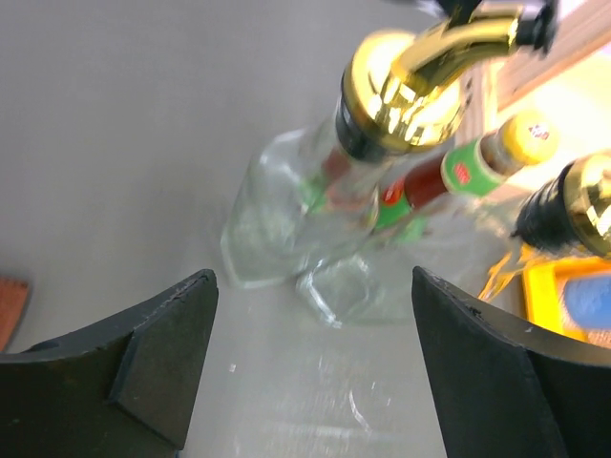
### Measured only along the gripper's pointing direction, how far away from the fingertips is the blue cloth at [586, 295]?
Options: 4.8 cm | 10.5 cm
10.5 cm

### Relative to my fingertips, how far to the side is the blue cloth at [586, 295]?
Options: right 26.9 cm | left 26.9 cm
right 26.9 cm

